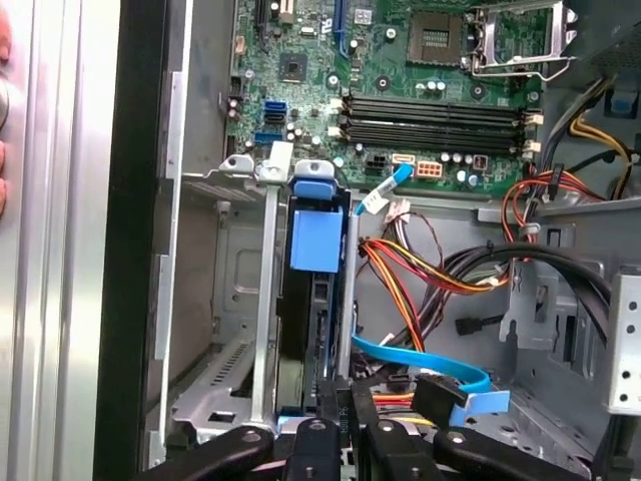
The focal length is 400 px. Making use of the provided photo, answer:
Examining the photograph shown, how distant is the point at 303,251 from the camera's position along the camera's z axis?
0.572ft

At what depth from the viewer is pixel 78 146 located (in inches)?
13.08

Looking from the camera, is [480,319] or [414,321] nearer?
[414,321]

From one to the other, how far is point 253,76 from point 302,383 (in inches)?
9.42

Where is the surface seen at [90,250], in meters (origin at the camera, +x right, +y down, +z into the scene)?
(-0.196, 0.003, 0.335)

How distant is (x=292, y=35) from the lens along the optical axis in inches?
12.20

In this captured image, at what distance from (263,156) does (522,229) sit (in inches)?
7.96

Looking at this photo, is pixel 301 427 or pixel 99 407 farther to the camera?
pixel 99 407

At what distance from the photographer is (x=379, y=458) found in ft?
0.31

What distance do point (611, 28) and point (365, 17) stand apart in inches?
6.54

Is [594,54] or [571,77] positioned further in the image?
[571,77]

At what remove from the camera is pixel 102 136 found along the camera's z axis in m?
0.33

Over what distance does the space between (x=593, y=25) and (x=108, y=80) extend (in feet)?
1.21

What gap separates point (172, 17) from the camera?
0.524ft

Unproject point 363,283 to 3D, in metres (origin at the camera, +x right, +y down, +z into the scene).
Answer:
(0.035, 0.031, 0.328)

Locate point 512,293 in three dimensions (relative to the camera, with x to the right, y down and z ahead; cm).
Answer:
(13.2, 3.3, 27.2)

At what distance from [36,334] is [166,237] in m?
0.26

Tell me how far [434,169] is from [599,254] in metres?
0.12

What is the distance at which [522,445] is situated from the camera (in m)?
0.22

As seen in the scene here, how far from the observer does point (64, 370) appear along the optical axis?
0.34 meters

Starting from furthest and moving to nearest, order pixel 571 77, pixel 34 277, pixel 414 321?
pixel 34 277 → pixel 571 77 → pixel 414 321

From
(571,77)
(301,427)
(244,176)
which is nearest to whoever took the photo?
(301,427)

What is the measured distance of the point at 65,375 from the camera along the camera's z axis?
0.34 meters
